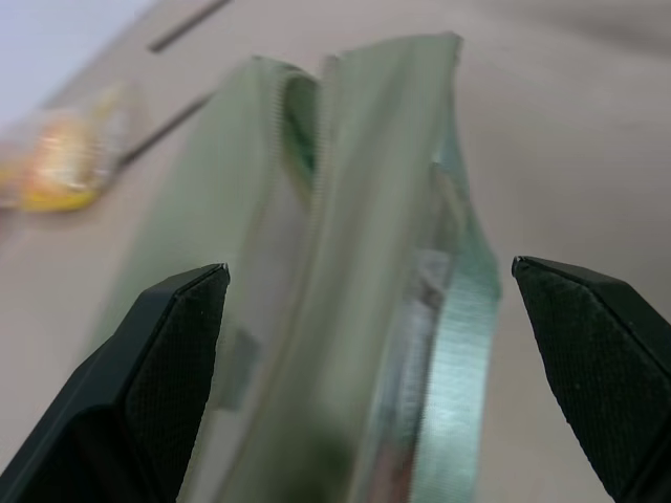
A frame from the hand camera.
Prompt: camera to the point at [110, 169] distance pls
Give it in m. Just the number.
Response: 0.38

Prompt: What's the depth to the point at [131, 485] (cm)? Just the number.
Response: 6

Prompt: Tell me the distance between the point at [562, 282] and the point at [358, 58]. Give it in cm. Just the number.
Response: 10

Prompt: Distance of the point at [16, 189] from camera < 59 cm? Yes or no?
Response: yes

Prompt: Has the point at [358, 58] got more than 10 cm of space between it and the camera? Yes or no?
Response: yes

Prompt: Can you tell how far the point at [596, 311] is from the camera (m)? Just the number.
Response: 0.07

